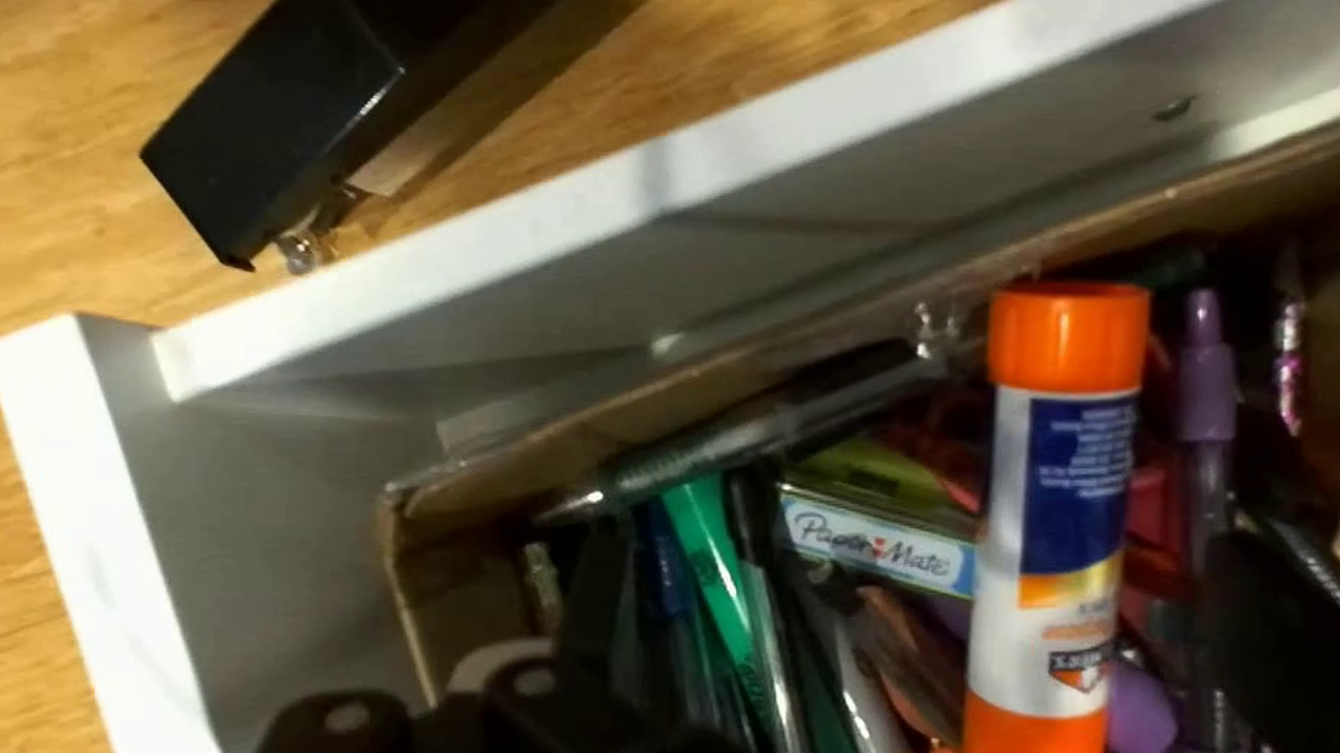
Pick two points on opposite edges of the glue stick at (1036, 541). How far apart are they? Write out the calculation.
Physical size ≈ 2.3 cm
Opposite edges: (981, 538), (1121, 547)
Size in pixels = √((1121 - 981)² + (547 - 538)²) = 140 px
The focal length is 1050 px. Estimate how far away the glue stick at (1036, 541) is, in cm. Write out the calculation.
Distance = focal length × physical size / size in pixels = 1050 × 2.3 / 140 = 17.2 cm
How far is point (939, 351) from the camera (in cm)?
18.8
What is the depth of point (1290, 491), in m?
0.196
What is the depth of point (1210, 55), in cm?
18.9
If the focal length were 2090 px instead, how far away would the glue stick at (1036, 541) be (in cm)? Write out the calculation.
Distance = focal length × physical size / size in pixels = 2090 × 2.3 / 140 = 34.3 cm
